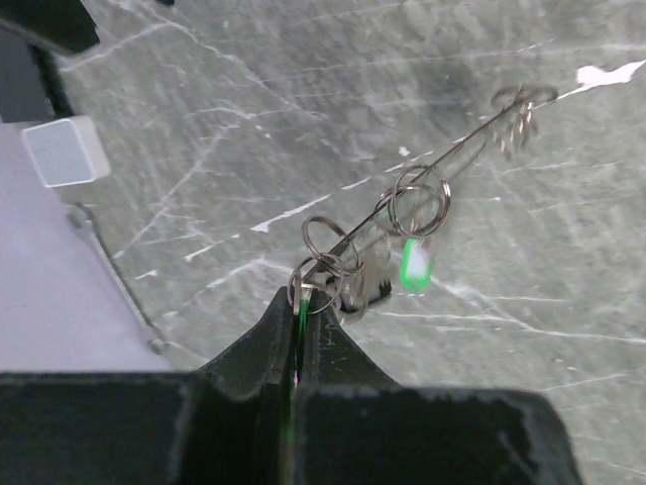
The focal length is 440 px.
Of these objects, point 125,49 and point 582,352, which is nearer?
point 582,352

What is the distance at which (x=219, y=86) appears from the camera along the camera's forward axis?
0.381 m

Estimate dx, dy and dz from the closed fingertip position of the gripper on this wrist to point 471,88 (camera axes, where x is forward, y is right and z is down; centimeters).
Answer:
(14.1, 10.5, -12.1)

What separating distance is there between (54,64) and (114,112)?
8.8cm

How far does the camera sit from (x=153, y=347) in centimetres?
60.1

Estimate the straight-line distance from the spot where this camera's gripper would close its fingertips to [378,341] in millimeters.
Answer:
287

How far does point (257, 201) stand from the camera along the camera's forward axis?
0.415 meters

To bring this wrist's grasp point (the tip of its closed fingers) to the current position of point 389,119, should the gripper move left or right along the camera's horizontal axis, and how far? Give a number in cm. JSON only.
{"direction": "right", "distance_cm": 5.5}

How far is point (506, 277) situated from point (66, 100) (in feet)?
1.573

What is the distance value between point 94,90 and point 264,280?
0.266 meters

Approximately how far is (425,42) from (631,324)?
0.246 meters

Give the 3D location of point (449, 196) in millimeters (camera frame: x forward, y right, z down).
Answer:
(328, 96, -35)

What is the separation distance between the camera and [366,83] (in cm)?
32.1

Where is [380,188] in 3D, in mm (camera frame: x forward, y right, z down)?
(352, 46, -43)

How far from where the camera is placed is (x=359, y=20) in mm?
305

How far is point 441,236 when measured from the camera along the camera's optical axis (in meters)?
0.345

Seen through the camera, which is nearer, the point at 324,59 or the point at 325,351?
the point at 325,351

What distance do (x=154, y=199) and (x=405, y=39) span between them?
1.041 feet

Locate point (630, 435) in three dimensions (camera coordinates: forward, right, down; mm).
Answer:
(343, 246, 155)

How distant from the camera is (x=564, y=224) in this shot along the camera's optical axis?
300 millimetres

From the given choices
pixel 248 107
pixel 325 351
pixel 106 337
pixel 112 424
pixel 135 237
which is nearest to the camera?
pixel 112 424

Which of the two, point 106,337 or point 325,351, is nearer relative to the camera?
point 325,351

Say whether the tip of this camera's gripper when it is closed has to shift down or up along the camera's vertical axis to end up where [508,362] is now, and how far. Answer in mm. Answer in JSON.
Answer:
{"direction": "down", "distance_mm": 83}

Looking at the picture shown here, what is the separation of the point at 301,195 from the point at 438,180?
0.405 ft

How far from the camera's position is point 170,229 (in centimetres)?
49.1

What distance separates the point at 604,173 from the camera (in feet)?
0.906

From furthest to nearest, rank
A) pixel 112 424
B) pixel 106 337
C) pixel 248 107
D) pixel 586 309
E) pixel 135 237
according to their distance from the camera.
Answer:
pixel 106 337 > pixel 135 237 > pixel 248 107 > pixel 586 309 > pixel 112 424
